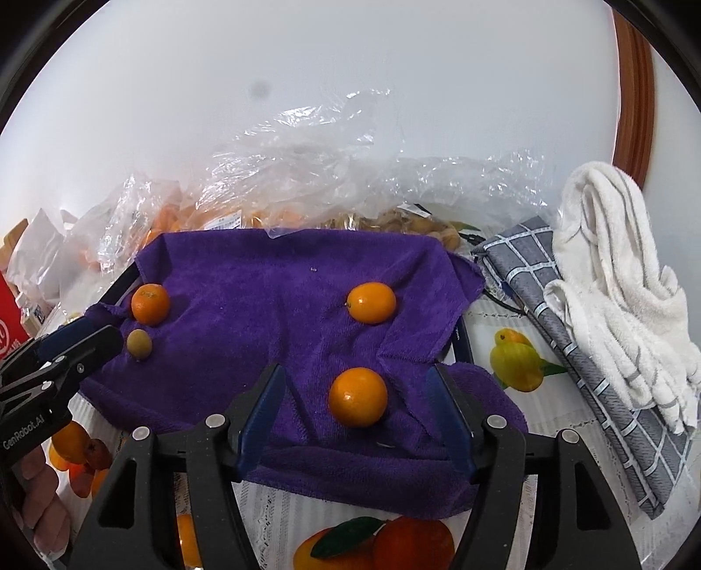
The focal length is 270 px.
the surface at 292,455 or the surface at 260,222 farther away ... The surface at 260,222
the surface at 333,194 depth estimate ... 10.3 in
the surface at 426,293 observed depth ... 8.4 in
deeper object, the surface at 531,354 vs the surface at 251,396 ... The surface at 531,354
the surface at 156,197 observed depth ... 10.7 in
3D dist the surface at 251,396 to the surface at 156,197 ... 13.6 in
line length the surface at 260,222 to the surface at 426,293 ... 7.4 in
